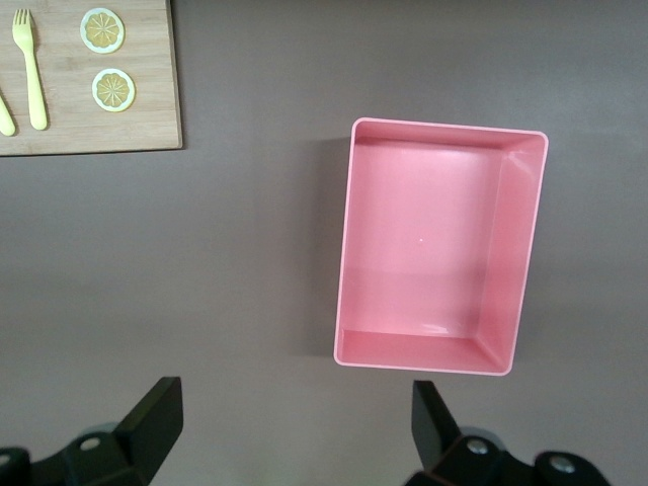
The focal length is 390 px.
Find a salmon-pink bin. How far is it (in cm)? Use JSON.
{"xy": [443, 196], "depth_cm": 58.2}
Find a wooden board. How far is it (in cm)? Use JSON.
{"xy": [82, 129], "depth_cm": 56.4}
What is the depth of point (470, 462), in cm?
9.8
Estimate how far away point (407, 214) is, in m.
0.587
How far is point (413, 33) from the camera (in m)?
0.547
